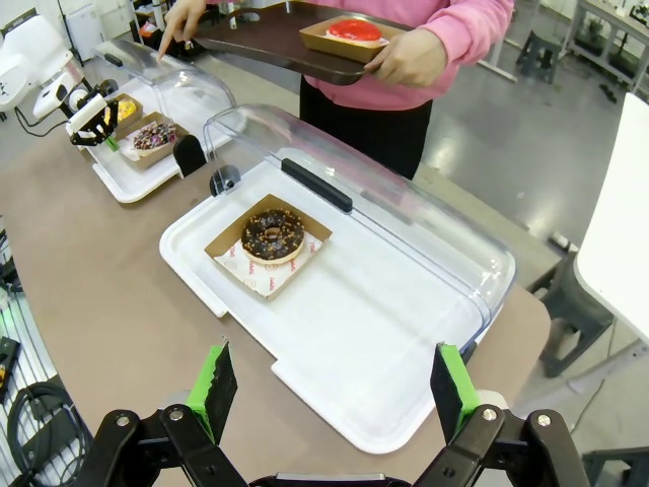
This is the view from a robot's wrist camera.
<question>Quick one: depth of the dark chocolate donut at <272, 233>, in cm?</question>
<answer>53.5 cm.</answer>
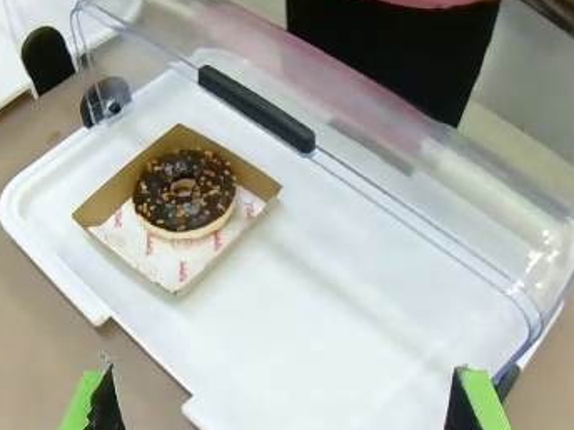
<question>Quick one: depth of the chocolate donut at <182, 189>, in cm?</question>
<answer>53.3 cm.</answer>
